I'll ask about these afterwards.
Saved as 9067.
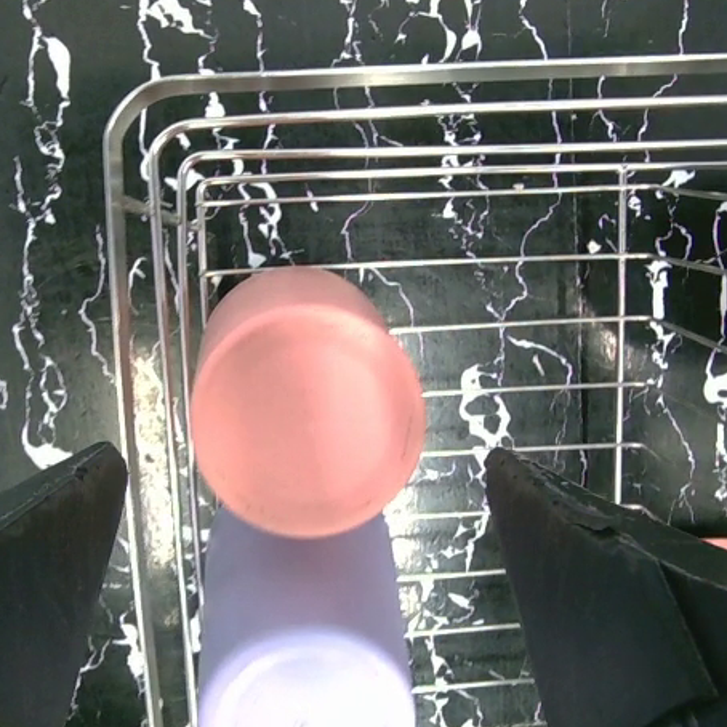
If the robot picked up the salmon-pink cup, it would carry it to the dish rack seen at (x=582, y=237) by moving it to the right in the frame.
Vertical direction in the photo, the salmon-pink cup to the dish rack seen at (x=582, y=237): up.
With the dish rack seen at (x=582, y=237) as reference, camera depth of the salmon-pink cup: closer.
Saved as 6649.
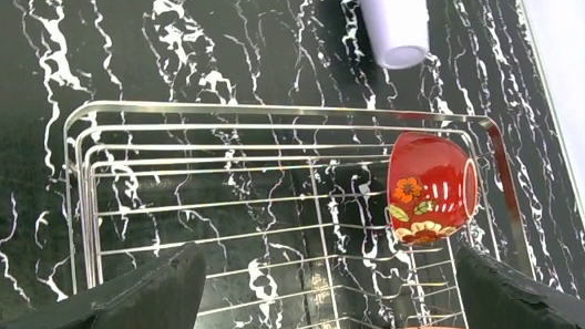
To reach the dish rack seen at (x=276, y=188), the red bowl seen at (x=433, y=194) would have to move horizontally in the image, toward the left.
